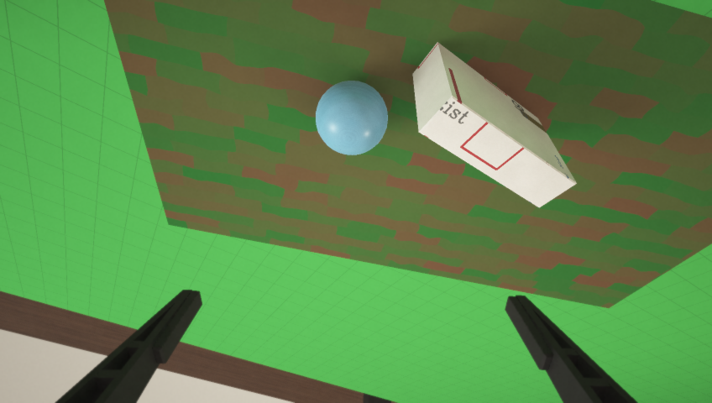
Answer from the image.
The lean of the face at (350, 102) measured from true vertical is 35 degrees.
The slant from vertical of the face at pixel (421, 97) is 0 degrees.
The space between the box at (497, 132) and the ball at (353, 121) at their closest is 2.4 cm.
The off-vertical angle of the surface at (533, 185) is 90 degrees.
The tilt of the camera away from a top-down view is 45 degrees.
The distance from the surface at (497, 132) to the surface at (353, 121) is 9.5 cm.
